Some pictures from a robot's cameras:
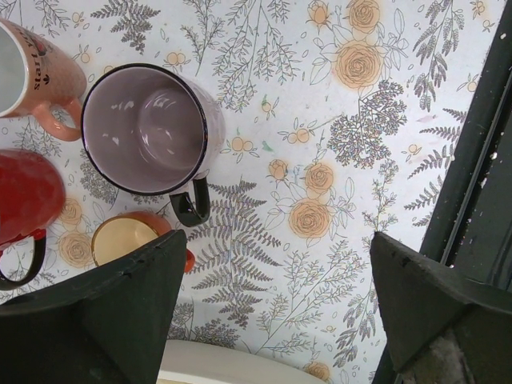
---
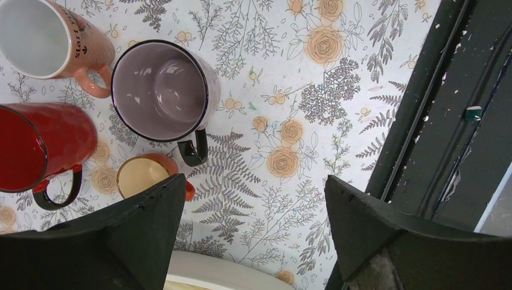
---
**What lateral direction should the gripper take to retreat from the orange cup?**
right

